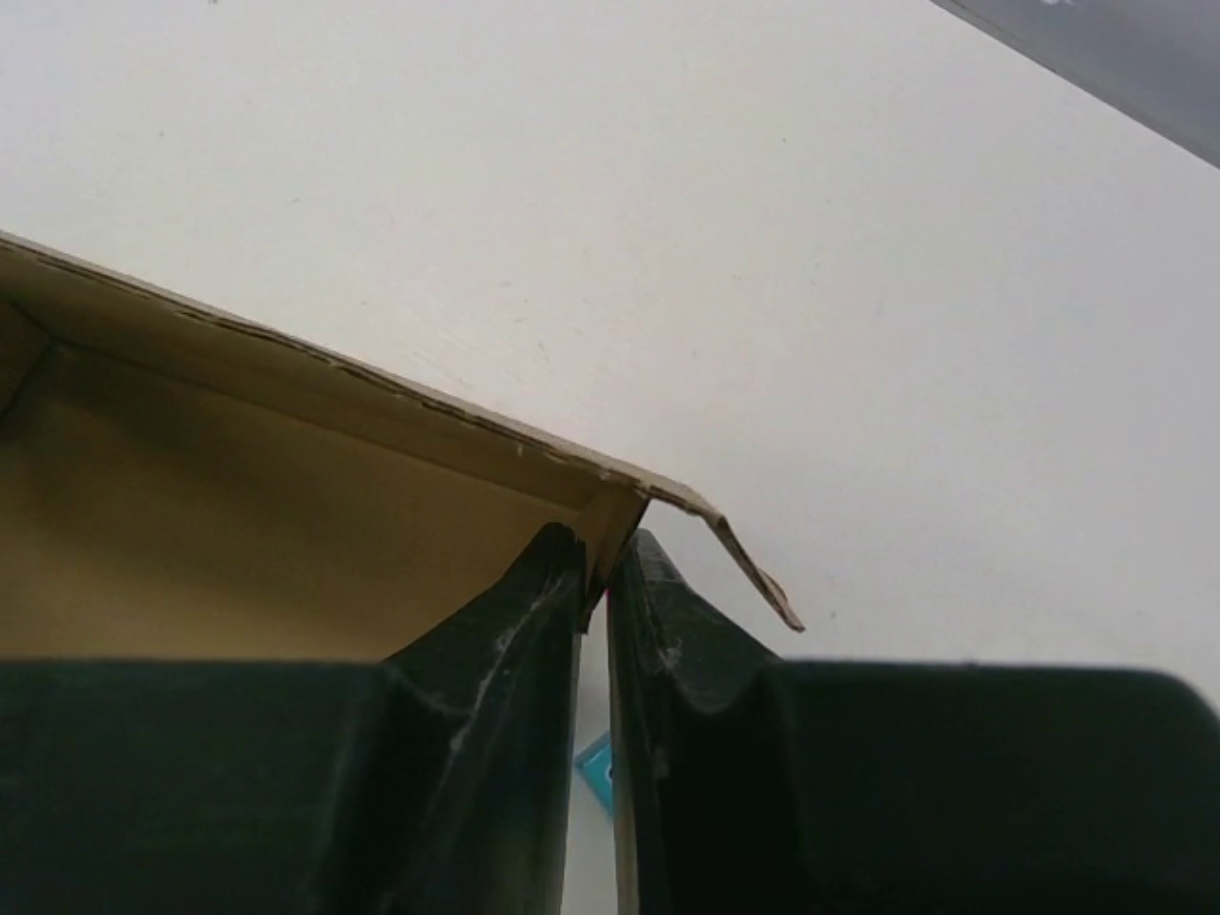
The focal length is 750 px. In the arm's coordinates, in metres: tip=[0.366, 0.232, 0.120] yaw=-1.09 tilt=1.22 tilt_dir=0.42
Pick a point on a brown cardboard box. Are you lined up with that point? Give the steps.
Brown cardboard box: pixel (225, 490)
Spot straight below the gripper: (544, 617)
Gap right in the image ≈ -0.105 m
Gap up in the image ≈ 0.037 m
Image right, in the arm's axes = (cos(yaw), sin(yaw)) = (cos(-1.09), sin(-1.09)) = (0.462, -0.887)
Image up, in the arm's axes = (-sin(yaw), cos(yaw)) = (0.887, 0.462)
Move = gap right × image right + gap up × image up = -0.105 × (0.462, -0.887) + 0.037 × (0.887, 0.462) = (-0.016, 0.110) m
Goal = tip + move = (0.366, 0.232) + (-0.016, 0.110) = (0.350, 0.342) m
Distance to move = √((-0.016)² + 0.110²) = 0.111 m
Lined up (within 0.02 m)? 0.111 ≥ 0.02, so no
